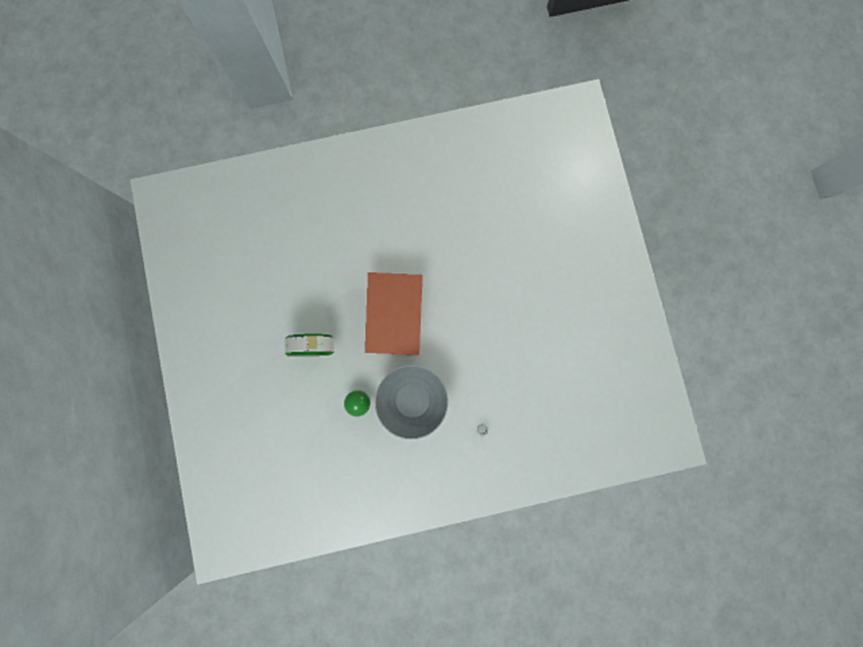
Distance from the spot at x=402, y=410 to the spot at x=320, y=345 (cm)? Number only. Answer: 19.1
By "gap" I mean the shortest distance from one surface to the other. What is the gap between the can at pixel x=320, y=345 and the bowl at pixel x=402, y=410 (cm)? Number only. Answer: 10.1
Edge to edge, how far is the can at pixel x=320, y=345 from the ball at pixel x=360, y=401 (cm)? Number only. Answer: 7.4
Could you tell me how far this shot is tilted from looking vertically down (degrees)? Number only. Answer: 6
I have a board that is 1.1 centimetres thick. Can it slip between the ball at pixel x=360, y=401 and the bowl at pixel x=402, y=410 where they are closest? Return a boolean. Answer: true
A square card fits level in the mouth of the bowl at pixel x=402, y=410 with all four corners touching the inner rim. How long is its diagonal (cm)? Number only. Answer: 12.2
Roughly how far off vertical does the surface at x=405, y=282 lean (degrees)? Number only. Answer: 81
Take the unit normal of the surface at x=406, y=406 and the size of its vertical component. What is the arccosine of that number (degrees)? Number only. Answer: 1
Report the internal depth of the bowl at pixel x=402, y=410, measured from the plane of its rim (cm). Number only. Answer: 5.3
